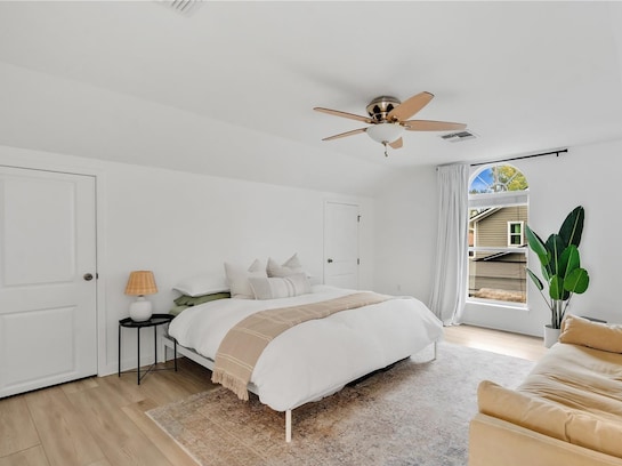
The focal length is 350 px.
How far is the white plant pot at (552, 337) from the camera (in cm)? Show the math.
Edges: (548, 324), (548, 348)
Actual size ~ 28.1 cm
Apparent size = 348 - 324 = 24 px
Depth = focal length * actual size / apparent size = 350 * 28.1 / 24 = 409.8 cm
